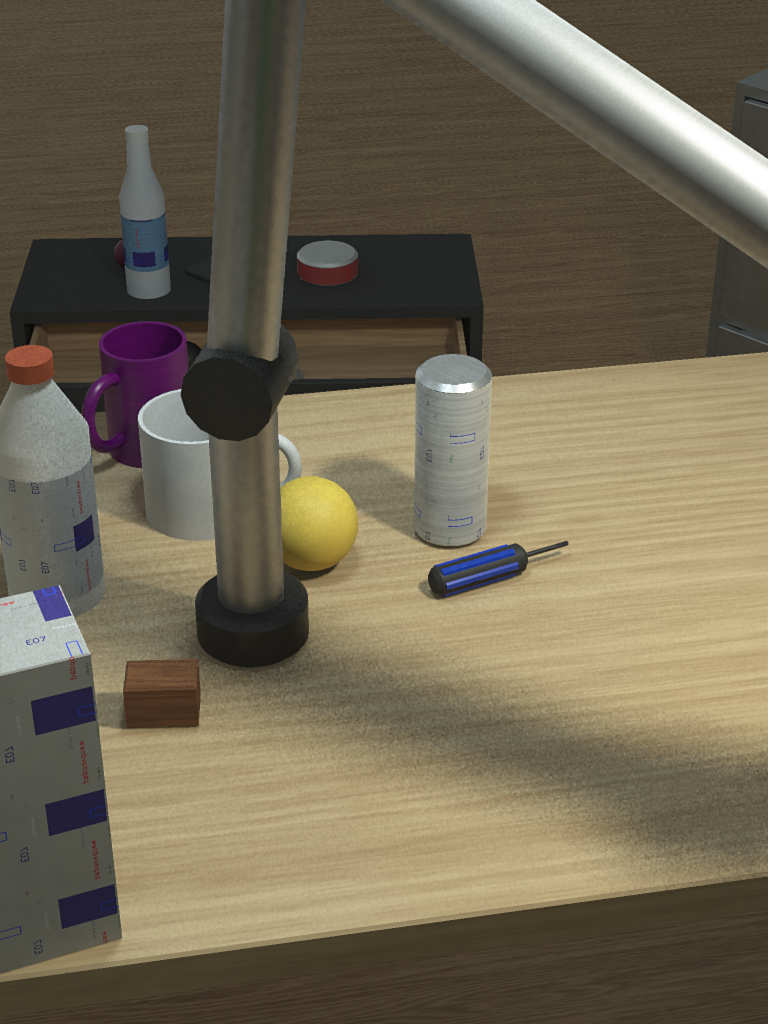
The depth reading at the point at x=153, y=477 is one hundred twenty-eight centimetres.
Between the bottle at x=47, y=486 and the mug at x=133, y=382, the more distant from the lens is the mug.
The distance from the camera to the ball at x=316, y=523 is one hundred twenty-two centimetres.
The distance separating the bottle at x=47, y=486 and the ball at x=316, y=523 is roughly nineteen centimetres.
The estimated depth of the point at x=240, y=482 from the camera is one hundred ten centimetres.
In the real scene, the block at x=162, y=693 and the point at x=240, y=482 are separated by fourteen centimetres, point to point.
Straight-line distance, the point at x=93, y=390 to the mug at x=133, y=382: three centimetres.
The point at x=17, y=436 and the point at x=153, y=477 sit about sixteen centimetres from each other.
